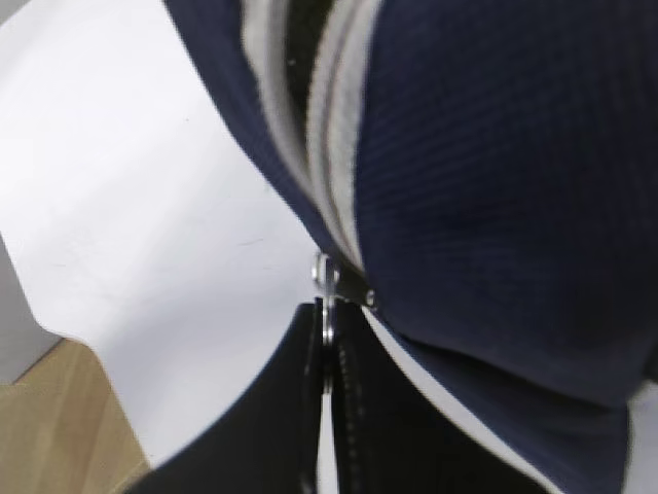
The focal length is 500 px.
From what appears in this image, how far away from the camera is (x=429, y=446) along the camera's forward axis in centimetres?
6.5

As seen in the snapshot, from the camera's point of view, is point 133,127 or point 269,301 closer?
point 269,301

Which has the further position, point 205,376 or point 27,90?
point 27,90

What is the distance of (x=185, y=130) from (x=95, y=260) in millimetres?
104

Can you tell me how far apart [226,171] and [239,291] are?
84mm

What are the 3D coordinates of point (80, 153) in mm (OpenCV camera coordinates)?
(-186, -55, 378)

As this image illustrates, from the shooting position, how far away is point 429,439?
0.067 metres

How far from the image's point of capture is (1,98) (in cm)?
47.7

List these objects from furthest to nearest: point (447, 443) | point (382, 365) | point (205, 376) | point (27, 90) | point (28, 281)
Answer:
1. point (27, 90)
2. point (28, 281)
3. point (205, 376)
4. point (382, 365)
5. point (447, 443)

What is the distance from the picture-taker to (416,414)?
7.3cm

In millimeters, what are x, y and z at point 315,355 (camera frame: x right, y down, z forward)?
(-3, 23, 91)

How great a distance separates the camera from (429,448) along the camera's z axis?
0.212 ft

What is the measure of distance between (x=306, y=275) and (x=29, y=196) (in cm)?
24.8

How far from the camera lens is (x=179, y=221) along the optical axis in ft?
1.000

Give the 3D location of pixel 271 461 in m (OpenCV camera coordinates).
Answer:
(-0.007, 0.028, 0.062)

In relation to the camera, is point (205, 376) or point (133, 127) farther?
point (133, 127)

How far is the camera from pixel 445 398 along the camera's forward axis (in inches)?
8.05

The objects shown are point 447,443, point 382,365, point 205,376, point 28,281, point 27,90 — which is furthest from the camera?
point 27,90

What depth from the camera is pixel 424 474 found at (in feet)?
0.191

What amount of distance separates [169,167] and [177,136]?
26mm

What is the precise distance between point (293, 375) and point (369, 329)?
0.87 inches

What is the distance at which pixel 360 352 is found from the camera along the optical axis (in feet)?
0.300

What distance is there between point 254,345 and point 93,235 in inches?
5.95
